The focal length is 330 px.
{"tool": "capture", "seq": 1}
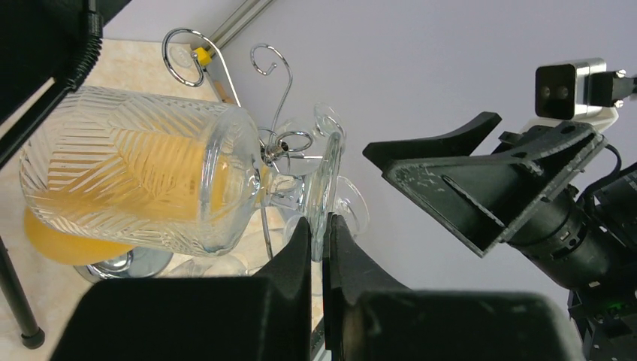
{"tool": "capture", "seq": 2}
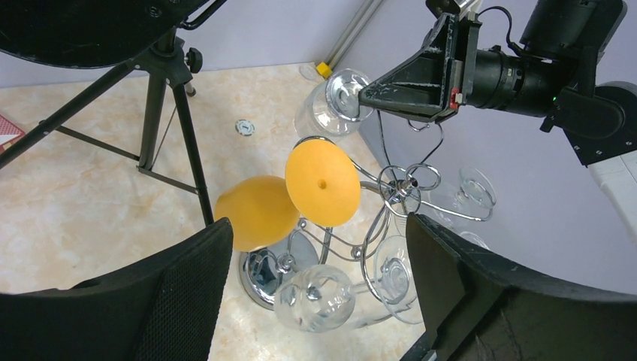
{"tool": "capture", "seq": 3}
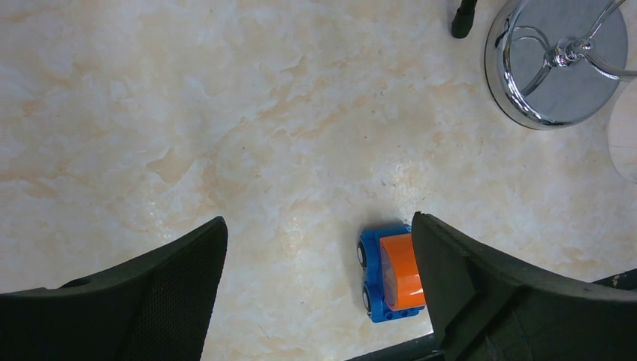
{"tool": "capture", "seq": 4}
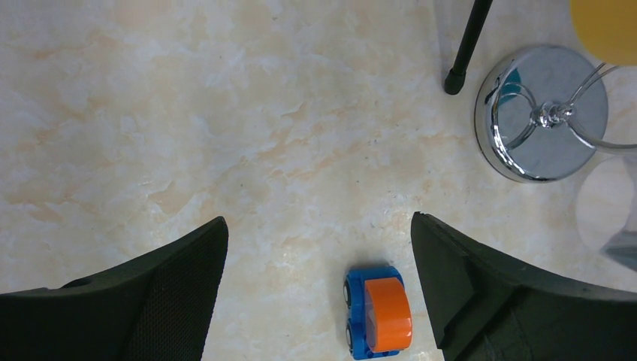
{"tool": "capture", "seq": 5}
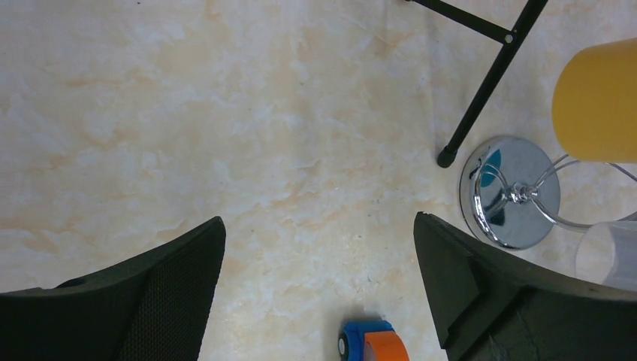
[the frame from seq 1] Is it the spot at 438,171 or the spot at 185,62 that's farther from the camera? the spot at 185,62
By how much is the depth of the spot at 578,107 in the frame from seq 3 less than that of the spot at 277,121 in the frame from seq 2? 16.1 inches
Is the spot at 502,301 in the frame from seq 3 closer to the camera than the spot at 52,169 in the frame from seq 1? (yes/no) yes
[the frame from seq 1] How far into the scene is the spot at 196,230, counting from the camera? 4.8 inches
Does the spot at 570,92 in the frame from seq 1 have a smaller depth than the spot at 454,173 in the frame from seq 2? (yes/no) yes
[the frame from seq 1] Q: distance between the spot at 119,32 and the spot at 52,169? 24.2 inches
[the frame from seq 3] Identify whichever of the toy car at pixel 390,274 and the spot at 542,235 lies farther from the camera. the spot at 542,235
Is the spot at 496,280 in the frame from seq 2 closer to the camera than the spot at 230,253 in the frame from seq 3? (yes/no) yes
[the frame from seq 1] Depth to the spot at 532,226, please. 9.3 inches
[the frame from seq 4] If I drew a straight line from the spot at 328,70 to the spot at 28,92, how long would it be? 10.8 inches
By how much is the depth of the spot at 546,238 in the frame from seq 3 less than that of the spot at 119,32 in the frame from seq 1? 9.0 inches
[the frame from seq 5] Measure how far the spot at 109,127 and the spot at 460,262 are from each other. 12.6 inches
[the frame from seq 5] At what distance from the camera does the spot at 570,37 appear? 18.6 inches
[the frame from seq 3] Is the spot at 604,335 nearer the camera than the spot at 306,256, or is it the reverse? the spot at 604,335
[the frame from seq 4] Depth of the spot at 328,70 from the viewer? 12.7 inches
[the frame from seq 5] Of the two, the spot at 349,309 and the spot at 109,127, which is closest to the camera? the spot at 109,127
